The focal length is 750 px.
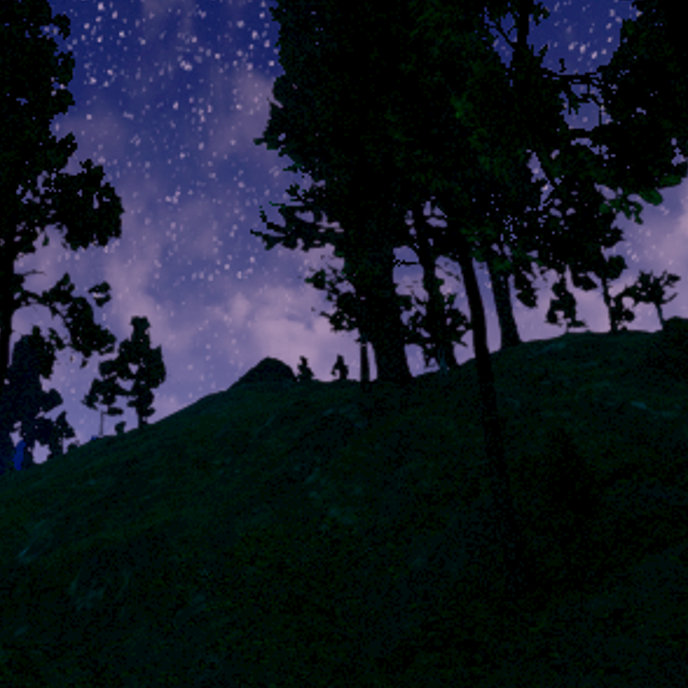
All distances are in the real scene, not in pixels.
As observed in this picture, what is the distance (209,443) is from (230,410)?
1033cm

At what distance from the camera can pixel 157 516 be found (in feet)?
146

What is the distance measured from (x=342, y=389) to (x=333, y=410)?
1745cm

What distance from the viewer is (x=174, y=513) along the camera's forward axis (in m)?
43.8

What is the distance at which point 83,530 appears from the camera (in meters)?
44.8

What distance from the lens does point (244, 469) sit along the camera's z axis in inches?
1879

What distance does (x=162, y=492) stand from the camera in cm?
4838

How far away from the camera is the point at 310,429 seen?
49166mm

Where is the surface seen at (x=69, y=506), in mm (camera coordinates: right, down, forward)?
(-18133, 10527, 49016)

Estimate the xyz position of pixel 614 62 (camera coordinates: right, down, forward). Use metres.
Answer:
(2.36, -2.54, 6.93)

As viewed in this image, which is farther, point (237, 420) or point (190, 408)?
point (190, 408)

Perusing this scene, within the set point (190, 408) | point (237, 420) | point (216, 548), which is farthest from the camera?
point (190, 408)

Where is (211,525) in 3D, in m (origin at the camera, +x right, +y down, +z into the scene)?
(-7.14, 9.07, 40.15)

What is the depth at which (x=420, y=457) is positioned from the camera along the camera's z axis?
41.6 metres

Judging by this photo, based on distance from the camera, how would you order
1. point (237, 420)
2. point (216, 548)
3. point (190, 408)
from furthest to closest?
point (190, 408), point (237, 420), point (216, 548)

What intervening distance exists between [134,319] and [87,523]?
34712 mm

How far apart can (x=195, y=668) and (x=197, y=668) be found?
0.09 m

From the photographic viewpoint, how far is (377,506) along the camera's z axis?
3902 centimetres

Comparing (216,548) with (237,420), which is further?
(237,420)

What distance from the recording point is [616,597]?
70.2 ft

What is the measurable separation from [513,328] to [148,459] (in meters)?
36.9

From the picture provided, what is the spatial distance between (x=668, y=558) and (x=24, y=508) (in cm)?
4175
